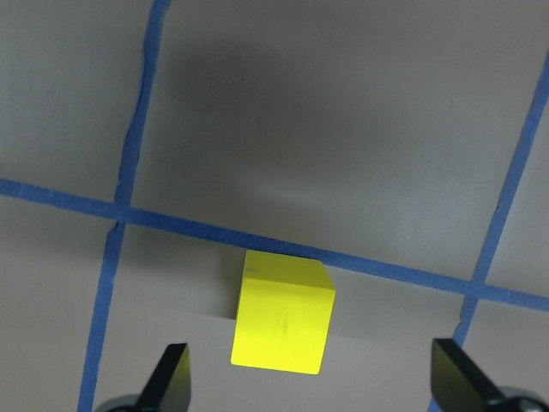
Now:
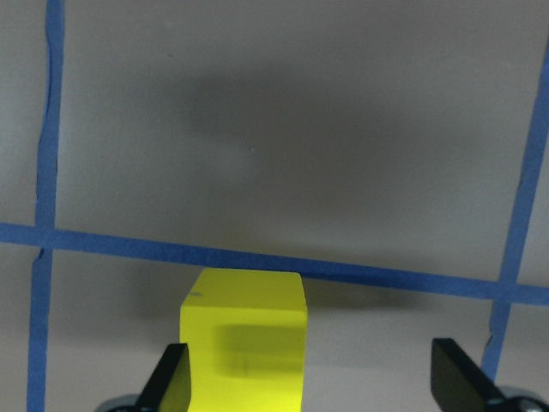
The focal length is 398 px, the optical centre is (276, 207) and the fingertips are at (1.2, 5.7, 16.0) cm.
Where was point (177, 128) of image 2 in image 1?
[238, 136]
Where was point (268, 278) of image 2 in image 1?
[299, 262]
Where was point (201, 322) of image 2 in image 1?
[257, 291]
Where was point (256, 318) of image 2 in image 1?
[298, 292]
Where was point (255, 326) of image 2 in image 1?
[296, 297]
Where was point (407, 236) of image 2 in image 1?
[405, 239]
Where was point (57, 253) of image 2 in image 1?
[129, 227]
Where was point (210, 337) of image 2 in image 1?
[262, 303]
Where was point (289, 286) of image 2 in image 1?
[317, 269]
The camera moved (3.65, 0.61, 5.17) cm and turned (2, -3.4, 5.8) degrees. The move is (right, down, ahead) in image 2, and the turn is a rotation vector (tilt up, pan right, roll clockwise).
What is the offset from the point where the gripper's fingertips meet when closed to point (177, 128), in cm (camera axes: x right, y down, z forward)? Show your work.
Same point in image 1: (238, 136)
Lens distortion: small
Without the rotation = (238, 136) rotated by (-2, 3.4, -5.8) degrees = (256, 153)
Shift in x = 256 − 177 = 79 px
Pixels from centre = 256 − 276 = -20 px
Depth = (focal length × move right − pixels from centre × move ahead) / shift = (398 × 3.65 − (-20) × 5.17) / 79 = (1452.7 − (-103.4)) / 79 = 1556.1 / 79 = 19.7 cm
Right of the camera = (x − centre x) × depth / focal length = (177 − 276) × 19.7 / 398 = -4.9 cm
Down from the camera = (y − centre y) × depth / focal length = (128 − 207) × 19.7 / 398 = -3.9 cm
From the fingertips = (right, down, depth) − fingertips = (-4.9, -3.9, 19.7) − (1.2, 5.7, 16.0) = (-6.1, -9.6, 3.7) cm
Would closing now pinch that exact spot? no
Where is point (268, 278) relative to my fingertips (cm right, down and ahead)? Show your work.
Same point in image 1: (299, 262)
Lens distortion: small
Without the rotation = (299, 262) rotated by (-2, 3.4, -5.8) degrees = (329, 273)
Shift in x = 329 − 268 = 61 px
Pixels from centre = 329 − 276 = 53 px
Depth = (focal length × move right − pixels from centre × move ahead) / shift = (398 × 3.65 − 53 × 5.17) / 61 = (1452.7 − 274.01) / 61 = 1178.69 / 61 = 19.3 cm
Right of the camera = (x − centre x) × depth / focal length = (268 − 276) × 19.3 / 398 = -0.4 cm
Down from the camera = (y − centre y) × depth / focal length = (278 − 207) × 19.3 / 398 = 3.4 cm
From the fingertips = (right, down, depth) − fingertips = (-0.4, 3.4, 19.3) − (1.2, 5.7, 16.0) = (-1.6, -2.3, 3.3) cm
Would closing now pinch that exact spot? no
